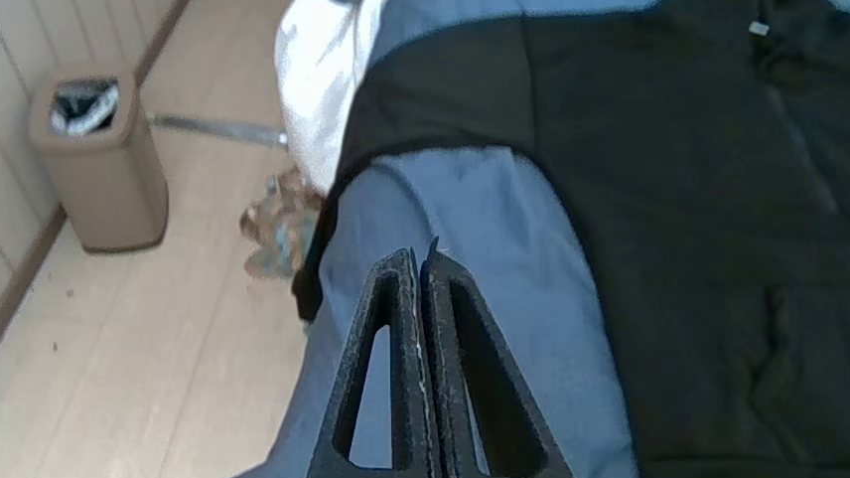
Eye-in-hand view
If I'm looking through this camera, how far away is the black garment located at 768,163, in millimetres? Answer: ~637 mm
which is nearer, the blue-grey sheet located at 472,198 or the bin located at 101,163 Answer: the blue-grey sheet
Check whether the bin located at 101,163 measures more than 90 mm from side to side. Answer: yes
